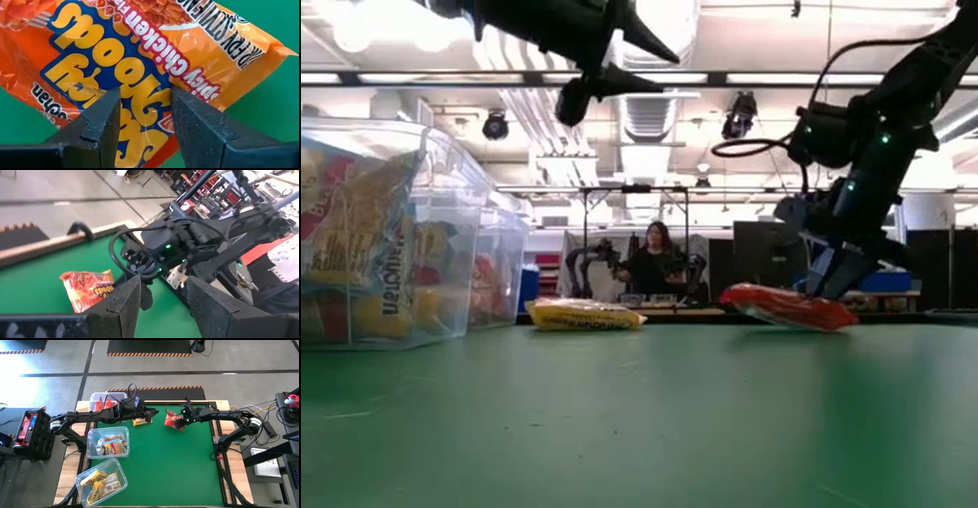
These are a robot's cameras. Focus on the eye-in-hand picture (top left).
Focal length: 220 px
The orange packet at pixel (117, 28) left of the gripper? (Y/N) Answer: Y.
